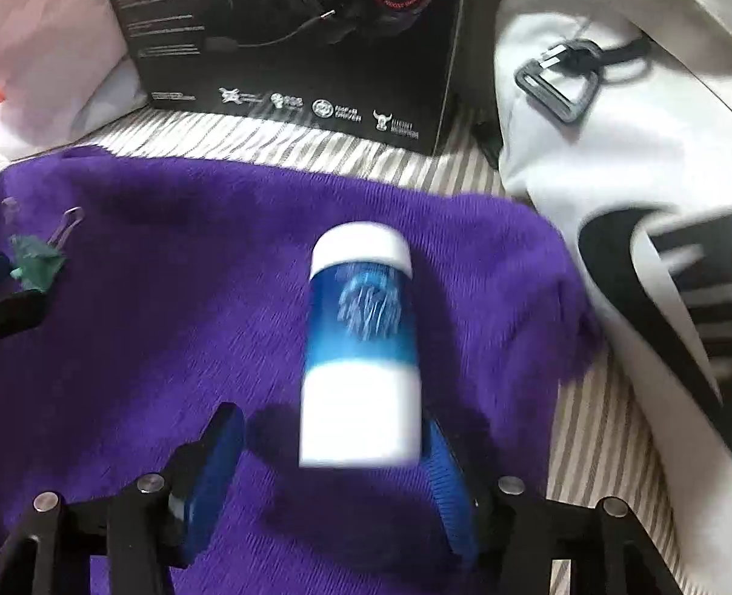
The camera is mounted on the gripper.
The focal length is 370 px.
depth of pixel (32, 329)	13.4 centimetres
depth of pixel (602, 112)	10.5 centimetres
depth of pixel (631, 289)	11.0 centimetres
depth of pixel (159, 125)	21.5 centimetres
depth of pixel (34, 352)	12.9 centimetres
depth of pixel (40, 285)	13.8 centimetres
